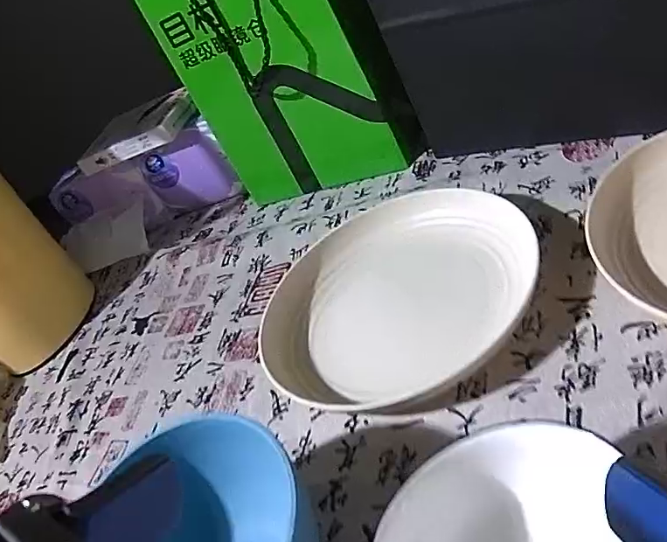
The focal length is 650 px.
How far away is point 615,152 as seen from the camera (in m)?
0.469

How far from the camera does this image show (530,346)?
1.217 feet

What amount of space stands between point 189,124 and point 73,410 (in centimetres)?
31.1

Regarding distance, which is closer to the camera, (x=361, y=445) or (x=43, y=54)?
(x=361, y=445)

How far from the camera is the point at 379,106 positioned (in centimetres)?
55.6

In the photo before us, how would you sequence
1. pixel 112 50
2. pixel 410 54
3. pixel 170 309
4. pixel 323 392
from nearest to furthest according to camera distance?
pixel 323 392 < pixel 410 54 < pixel 170 309 < pixel 112 50

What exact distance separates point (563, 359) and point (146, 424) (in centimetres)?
32.1

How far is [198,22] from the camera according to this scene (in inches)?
21.50

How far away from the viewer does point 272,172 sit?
638 mm

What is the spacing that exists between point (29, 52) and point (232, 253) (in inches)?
121.91

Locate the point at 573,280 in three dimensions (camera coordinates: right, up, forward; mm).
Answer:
(152, -5, 394)

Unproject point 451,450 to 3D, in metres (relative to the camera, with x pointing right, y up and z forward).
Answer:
(0.051, -0.078, 0.272)

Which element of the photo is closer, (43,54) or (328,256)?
(328,256)

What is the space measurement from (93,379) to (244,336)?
0.572ft

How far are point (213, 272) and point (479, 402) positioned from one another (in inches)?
13.03

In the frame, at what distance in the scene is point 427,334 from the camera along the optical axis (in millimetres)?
419

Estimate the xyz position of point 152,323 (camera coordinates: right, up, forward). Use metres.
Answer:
(-0.171, -0.048, 0.597)

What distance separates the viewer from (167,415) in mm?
488

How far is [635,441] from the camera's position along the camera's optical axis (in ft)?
0.956

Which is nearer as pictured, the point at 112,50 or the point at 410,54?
the point at 410,54

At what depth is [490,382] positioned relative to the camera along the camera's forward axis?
14.40 inches

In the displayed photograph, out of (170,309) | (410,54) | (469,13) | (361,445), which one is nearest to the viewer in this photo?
(361,445)

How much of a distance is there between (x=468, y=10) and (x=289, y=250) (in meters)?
0.254
